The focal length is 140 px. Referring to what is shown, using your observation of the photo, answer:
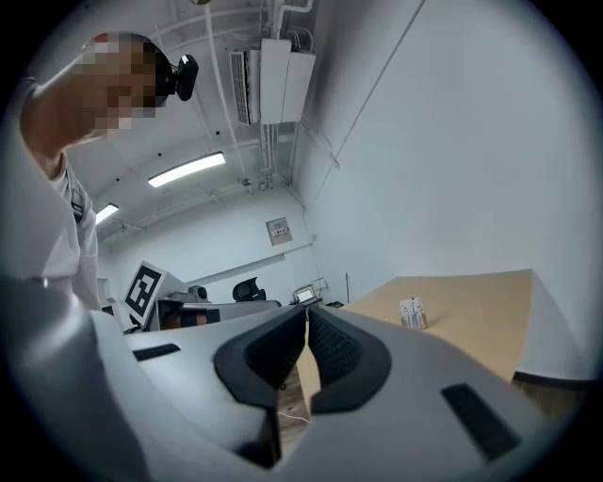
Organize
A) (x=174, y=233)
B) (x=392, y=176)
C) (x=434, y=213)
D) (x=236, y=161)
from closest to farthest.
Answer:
(x=434, y=213) → (x=392, y=176) → (x=236, y=161) → (x=174, y=233)

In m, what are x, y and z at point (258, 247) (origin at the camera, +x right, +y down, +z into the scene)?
(-0.961, 0.179, 2.847)

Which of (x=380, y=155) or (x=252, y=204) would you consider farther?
(x=252, y=204)

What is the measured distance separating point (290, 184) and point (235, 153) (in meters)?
1.39

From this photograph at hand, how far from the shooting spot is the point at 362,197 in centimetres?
126.5

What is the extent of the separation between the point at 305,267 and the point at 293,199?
1.55 m

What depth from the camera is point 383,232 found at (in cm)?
114.3

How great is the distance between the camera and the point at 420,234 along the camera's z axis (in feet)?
2.65

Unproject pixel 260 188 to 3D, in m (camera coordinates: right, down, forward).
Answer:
(-0.999, -1.110, 3.003)

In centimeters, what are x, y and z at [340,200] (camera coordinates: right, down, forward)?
(41.8, -45.6, 163.3)

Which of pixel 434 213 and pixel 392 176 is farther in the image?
pixel 392 176

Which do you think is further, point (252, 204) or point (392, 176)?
point (252, 204)

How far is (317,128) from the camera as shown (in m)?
1.51

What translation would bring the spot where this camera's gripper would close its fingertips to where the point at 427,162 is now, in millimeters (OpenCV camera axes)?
(695, -483, 494)

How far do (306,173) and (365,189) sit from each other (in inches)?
55.60

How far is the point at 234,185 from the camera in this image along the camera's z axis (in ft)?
8.54

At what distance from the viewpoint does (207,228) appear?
270.5cm

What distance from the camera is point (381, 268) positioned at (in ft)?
4.31

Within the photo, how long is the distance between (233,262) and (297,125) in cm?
268.4

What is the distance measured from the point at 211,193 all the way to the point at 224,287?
191.2cm

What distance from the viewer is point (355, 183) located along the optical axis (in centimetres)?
128.3

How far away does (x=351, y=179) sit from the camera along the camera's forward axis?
1.31m

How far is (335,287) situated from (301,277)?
72.8cm

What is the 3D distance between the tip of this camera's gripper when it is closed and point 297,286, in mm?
2925

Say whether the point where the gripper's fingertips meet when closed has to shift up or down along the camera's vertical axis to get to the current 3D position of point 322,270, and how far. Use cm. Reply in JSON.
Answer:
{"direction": "down", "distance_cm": 64.1}

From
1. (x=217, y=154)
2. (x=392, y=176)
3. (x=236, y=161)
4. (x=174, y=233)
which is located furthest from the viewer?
(x=174, y=233)

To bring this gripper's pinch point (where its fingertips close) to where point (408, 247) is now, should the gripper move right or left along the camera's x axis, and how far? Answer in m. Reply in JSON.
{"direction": "right", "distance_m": 0.779}
